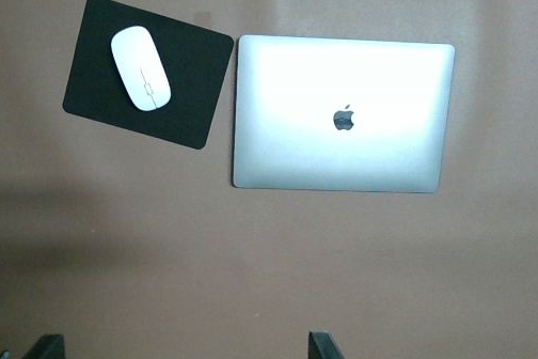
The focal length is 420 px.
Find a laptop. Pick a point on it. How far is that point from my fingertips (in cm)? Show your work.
Where the fingertips would meet: at (188, 341), depth ≈ 16.4 cm
Laptop: at (337, 115), depth ≈ 58.6 cm
Ahead = object depth - fingertip depth = 58.6 - 16.4 = 42.2 cm
Right of the fingertips ≈ 18.5 cm
Down from the fingertips ≈ -16.0 cm
Straight-line distance = √(ahead² + right² + down²) = √(42.2² + 18.5² + (-16.0)²) = 48.8 cm
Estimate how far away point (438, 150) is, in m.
0.599
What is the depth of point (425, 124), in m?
0.591
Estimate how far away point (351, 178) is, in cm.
60.4
